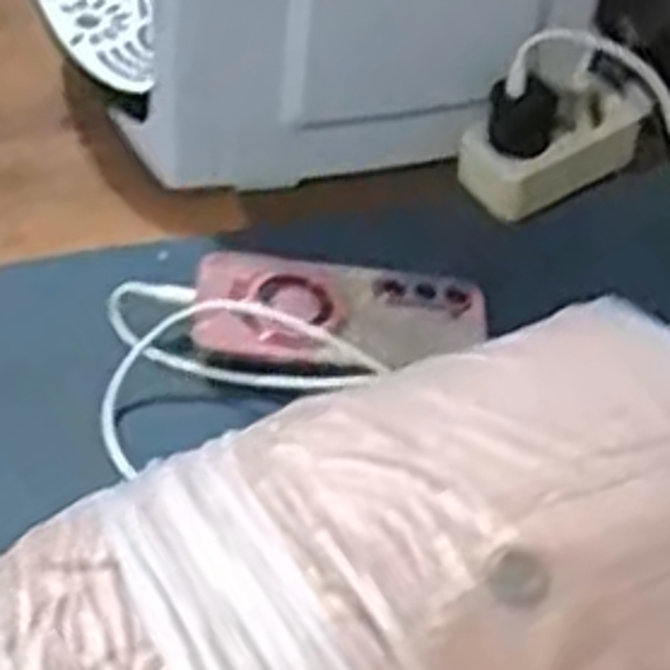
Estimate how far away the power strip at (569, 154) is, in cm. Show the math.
Edges: (463, 191), (647, 98)
True size ≈ 13.0 cm
Size in pixels = sqrt((647 - 463)^2 + (191 - 98)^2) = 206 px
Focal length ≈ 1420 px
Distance = focal length * true size / size in pixels = 1420 * 13.0 / 206 = 89.6 cm
